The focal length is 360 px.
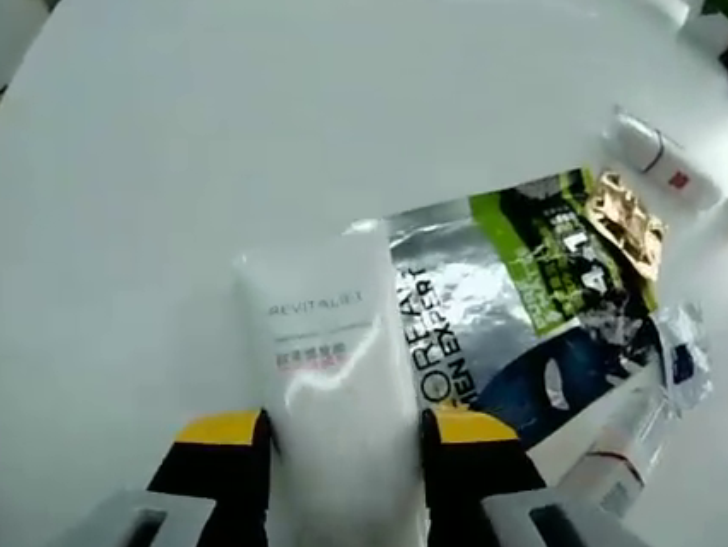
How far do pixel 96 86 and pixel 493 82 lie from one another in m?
0.294

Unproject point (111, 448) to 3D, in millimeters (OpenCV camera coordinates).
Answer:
(-104, 76, 112)

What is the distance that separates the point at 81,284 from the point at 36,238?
5.5 centimetres

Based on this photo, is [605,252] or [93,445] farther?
[605,252]

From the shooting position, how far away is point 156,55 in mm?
205

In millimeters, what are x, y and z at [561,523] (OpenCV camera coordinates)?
(39, 48, 49)

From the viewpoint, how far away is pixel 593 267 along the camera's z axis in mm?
161

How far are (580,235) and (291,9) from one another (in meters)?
0.271

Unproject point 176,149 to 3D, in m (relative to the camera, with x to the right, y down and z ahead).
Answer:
(-0.101, -0.067, 0.170)

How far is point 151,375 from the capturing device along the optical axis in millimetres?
127

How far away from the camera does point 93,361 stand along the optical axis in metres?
0.124

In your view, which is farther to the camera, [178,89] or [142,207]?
[178,89]

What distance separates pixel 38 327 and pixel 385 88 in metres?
0.239

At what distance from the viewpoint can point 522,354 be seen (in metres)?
0.141

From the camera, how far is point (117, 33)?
0.725 ft

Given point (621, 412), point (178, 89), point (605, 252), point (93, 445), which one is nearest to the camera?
point (93, 445)

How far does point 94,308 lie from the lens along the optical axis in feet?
0.438

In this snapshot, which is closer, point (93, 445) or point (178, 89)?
point (93, 445)

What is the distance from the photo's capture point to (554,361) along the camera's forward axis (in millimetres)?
141

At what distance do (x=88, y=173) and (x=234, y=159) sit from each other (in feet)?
0.315

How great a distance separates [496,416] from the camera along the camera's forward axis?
13.1cm

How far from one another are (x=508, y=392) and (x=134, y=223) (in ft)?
0.619

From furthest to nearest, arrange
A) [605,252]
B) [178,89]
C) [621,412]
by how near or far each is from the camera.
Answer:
[178,89] > [605,252] > [621,412]
